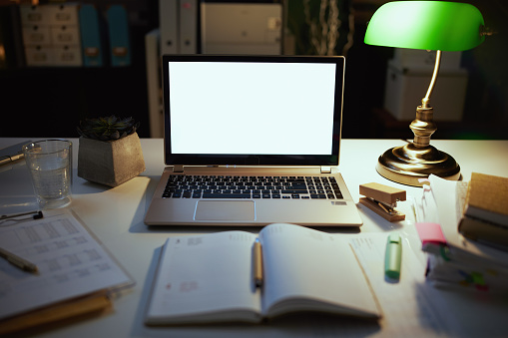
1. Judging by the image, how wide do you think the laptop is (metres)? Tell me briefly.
Just about 0.35m.
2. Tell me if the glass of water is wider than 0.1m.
no
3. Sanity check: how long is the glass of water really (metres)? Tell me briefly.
Roughly 0.13m at its longest.
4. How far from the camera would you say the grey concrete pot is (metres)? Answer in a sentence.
Its depth is about 1.43m.
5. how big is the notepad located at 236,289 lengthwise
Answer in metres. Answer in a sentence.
It's about 0.32m long.
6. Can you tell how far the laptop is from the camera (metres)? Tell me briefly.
1.48m or so.
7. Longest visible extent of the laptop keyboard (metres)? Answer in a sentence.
It's about 0.34m long.
